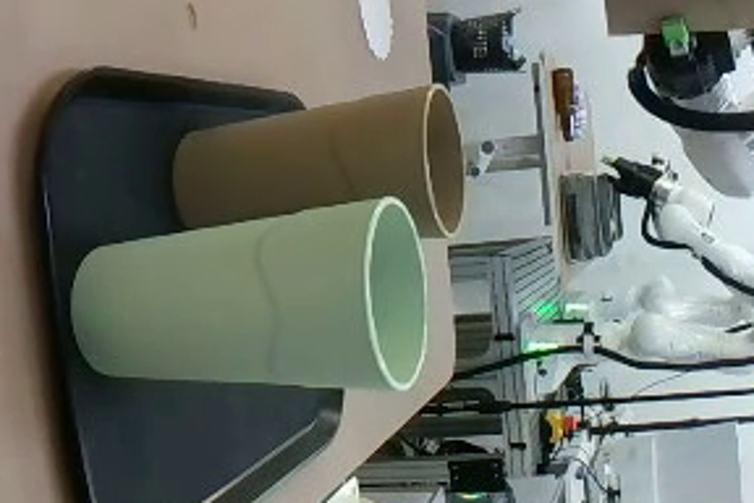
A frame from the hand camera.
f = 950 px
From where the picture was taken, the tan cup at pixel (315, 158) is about 50.1 cm away.
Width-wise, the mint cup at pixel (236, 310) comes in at 7.3 cm.
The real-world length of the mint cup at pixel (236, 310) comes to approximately 17.7 cm.
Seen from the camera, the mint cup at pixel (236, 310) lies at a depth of 39.4 cm.
